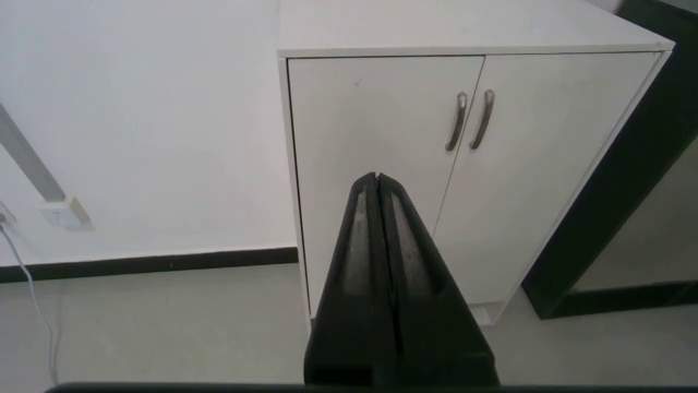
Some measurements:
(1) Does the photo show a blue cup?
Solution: Nope.
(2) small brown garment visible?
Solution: Nope.
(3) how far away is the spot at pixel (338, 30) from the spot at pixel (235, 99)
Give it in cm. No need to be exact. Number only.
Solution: 33
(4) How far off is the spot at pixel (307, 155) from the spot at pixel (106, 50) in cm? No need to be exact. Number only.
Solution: 42
